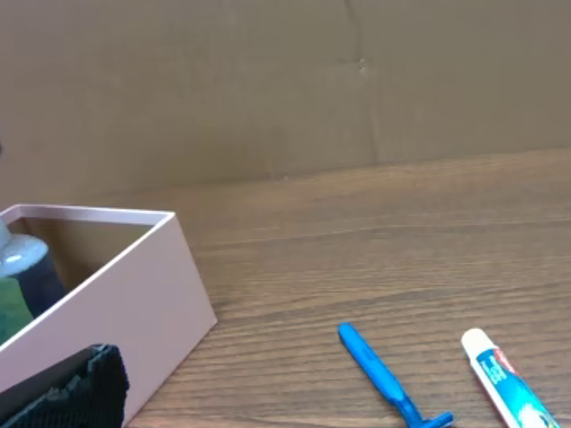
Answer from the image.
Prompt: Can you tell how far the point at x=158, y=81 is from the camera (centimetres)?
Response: roughly 65.3 centimetres

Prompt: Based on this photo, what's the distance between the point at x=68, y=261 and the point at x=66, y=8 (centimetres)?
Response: roughly 34.3 centimetres

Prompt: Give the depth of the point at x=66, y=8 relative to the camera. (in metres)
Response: roughly 0.634 metres

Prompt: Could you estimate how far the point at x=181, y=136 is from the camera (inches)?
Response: roughly 26.9 inches

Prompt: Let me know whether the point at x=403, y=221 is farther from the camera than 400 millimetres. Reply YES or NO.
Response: YES

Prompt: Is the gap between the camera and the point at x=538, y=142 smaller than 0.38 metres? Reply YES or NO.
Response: NO

